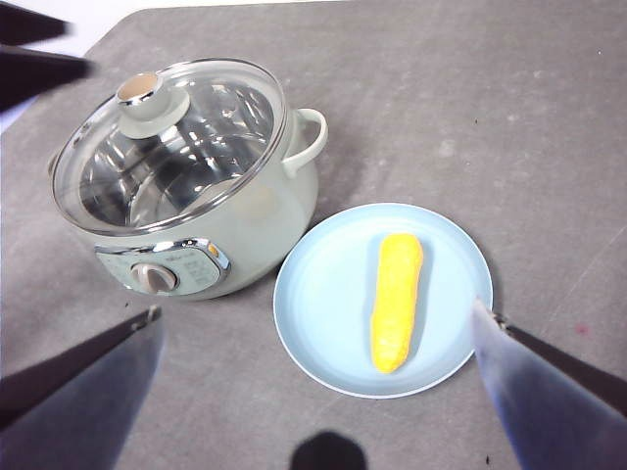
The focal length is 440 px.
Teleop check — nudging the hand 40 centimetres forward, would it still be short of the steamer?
no

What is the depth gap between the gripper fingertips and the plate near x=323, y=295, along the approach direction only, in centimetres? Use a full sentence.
The axial distance from the jaws to the plate is 27.0 centimetres.

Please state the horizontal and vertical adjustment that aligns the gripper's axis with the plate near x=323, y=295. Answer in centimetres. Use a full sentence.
To center the plate near x=323, y=295 on the tool axis, the gripper moves 0.3 centimetres right and 14.3 centimetres down.

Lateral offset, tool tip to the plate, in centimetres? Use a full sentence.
With respect to the gripper tips, the lateral displacement of the plate is 0.3 centimetres right.

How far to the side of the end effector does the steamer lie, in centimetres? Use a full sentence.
Measured left/right from the fingertips, the steamer sits 10.1 centimetres left.

